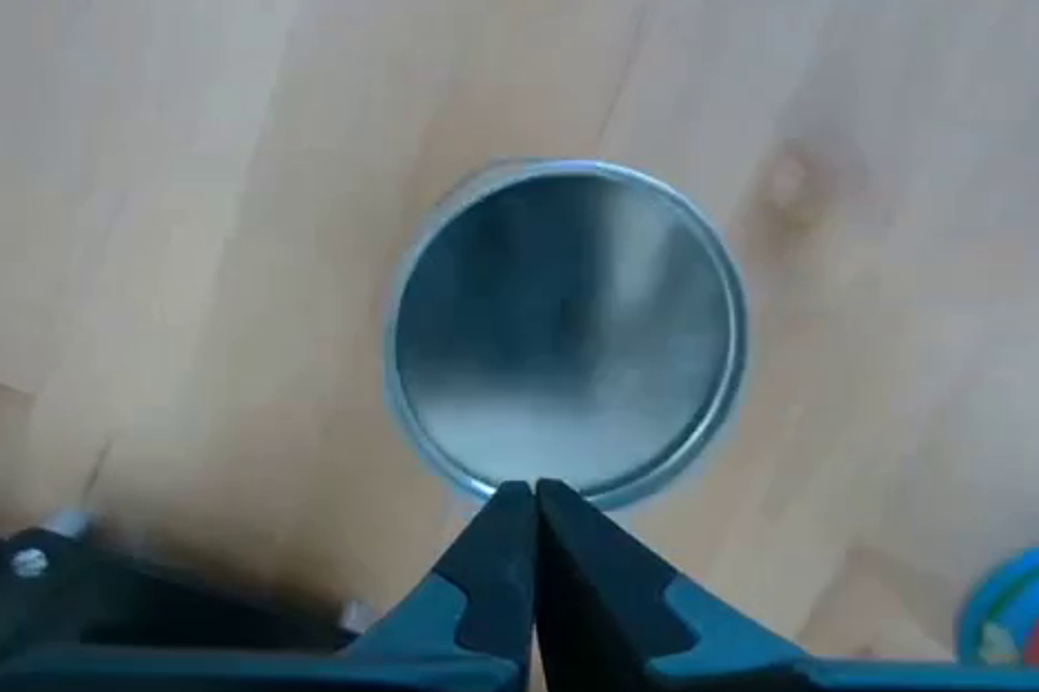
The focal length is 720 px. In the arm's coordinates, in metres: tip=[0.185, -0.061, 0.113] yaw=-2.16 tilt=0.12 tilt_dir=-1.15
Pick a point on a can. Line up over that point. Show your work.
Can: at (566, 330)
Going straight down, the gripper lands at: (499, 435)
Gap right in the picture ≈ 0.013 m
Gap up in the picture ≈ 0.021 m
Picture right, in the arm's axes = (cos(yaw), sin(yaw)) = (cos(-2.16), sin(-2.16)) = (-0.556, -0.831)
Picture up, in the arm's axes = (-sin(yaw), cos(yaw)) = (0.831, -0.556)
Move = gap right × picture right + gap up × picture up = 0.013 × (-0.556, -0.831) + 0.021 × (0.831, -0.556) = (0.010, -0.022) m
Goal = tip + move = (0.185, -0.061) + (0.010, -0.022) = (0.195, -0.083) m
Distance to move = √(0.010² + (-0.022)²) = 0.024 m
Already lined up (within 0.02 m)? 0.024 ≥ 0.02, so no
